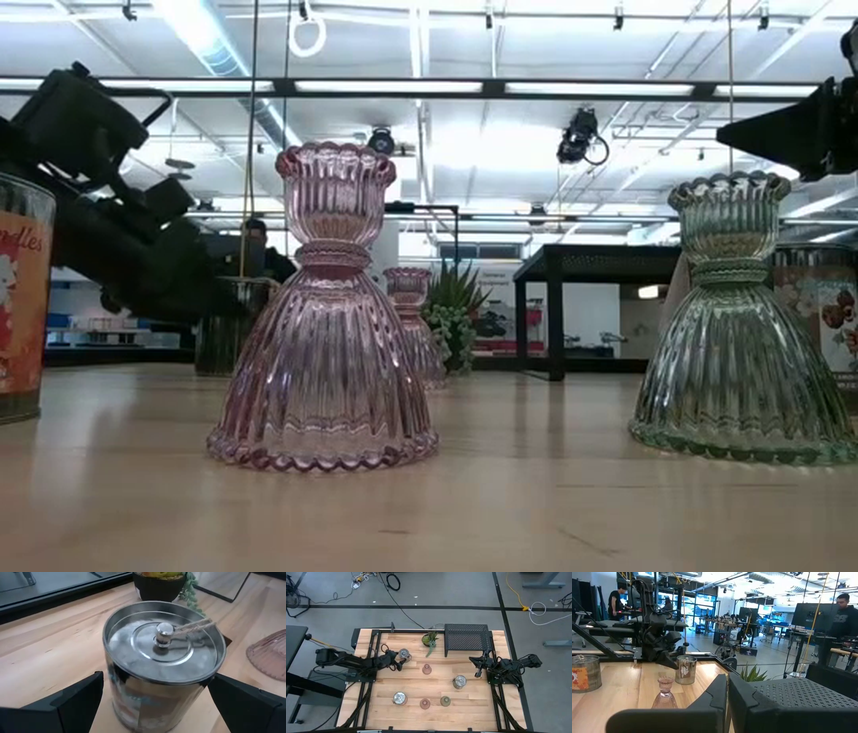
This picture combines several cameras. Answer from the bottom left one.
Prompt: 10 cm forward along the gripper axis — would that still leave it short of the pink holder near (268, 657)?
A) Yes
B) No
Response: B)

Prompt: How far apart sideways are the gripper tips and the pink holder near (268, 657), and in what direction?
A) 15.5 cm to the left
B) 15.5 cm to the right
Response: B)

